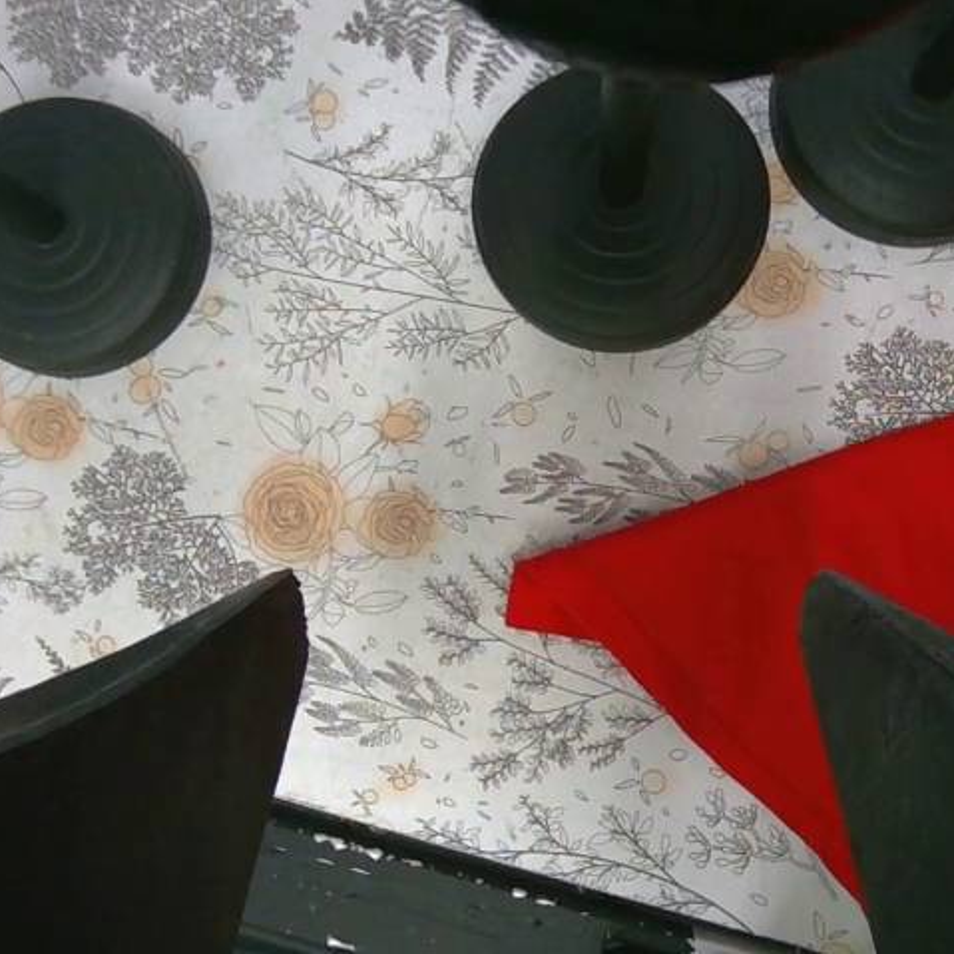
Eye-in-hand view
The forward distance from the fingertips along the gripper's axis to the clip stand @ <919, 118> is 23 cm.
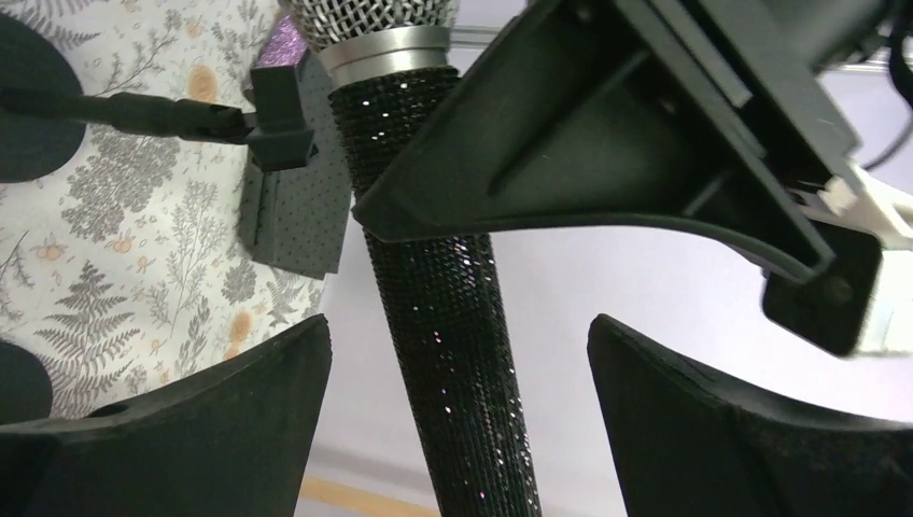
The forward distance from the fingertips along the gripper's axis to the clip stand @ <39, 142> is 19 cm.
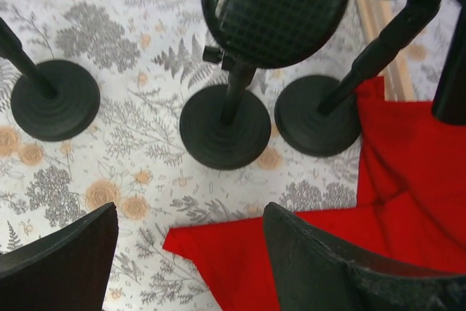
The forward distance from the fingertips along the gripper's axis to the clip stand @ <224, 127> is 19 cm.
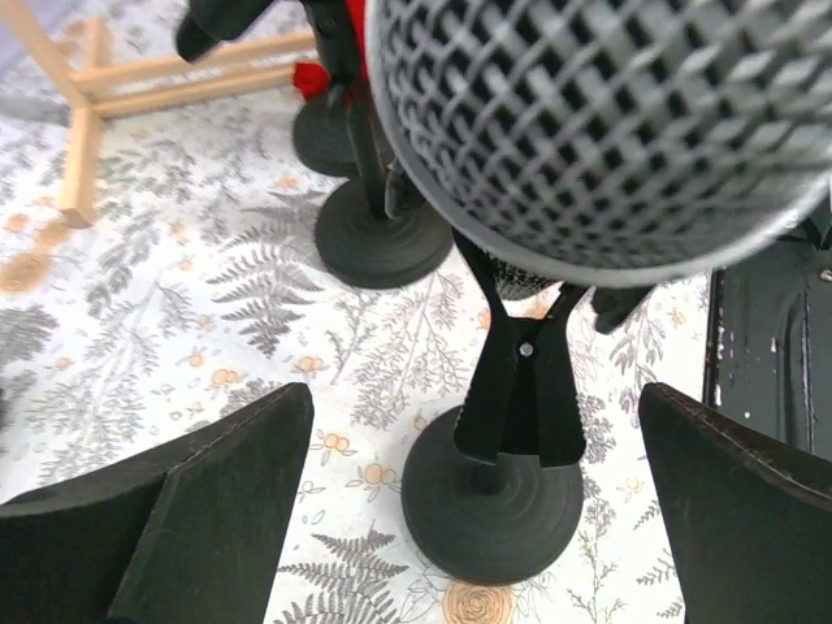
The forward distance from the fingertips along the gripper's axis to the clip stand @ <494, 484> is 5 cm.
